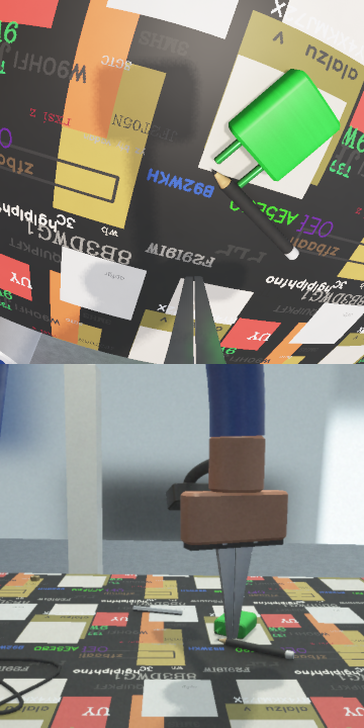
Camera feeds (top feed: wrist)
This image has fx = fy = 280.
Q1. With depth held fixed, what translation aligns the gripper with the pen?
(1) 3.7 cm to the left and 3.1 cm down (2) 3.7 cm to the right and 3.1 cm up (3) 3.7 cm to the left and 3.1 cm up (4) 3.7 cm to the right and 3.1 cm down
A1. 2

Q2. With depth held fixed, what translation aligns the gripper with the charger?
(1) 4.2 cm to the right and 8.7 cm down (2) 4.2 cm to the left and 8.7 cm up (3) 4.2 cm to the right and 8.7 cm up (4) 4.2 cm to the left and 8.7 cm down
A2. 3

Q3. how far ahead of the gripper tips is the charger along its axis
A3. 0.8 cm.

Q4. The pen — how far ahead of the fingertips along the approach axis?
(1) 7.9 cm (2) 5.0 cm (3) 3.2 cm (4) 2.1 cm
A4. 4

